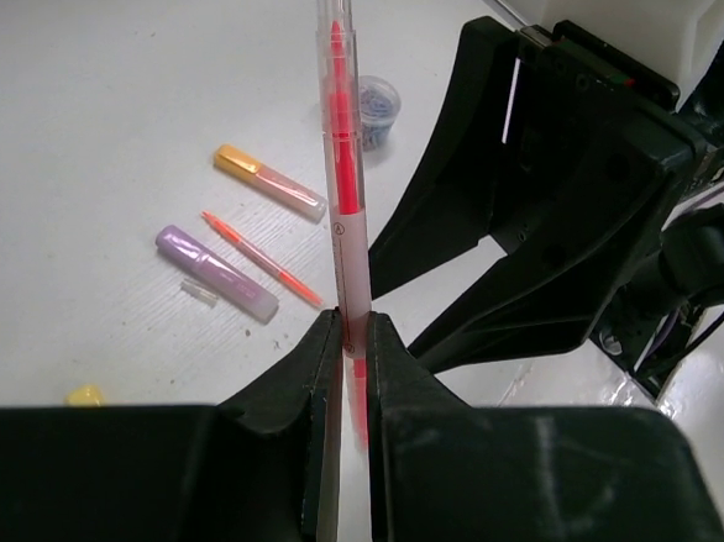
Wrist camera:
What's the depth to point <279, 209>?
0.474 meters
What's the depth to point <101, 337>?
0.390 meters
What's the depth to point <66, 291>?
0.397 meters
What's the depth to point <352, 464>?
0.400 meters
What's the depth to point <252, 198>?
0.471 meters
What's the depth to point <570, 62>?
0.144 meters
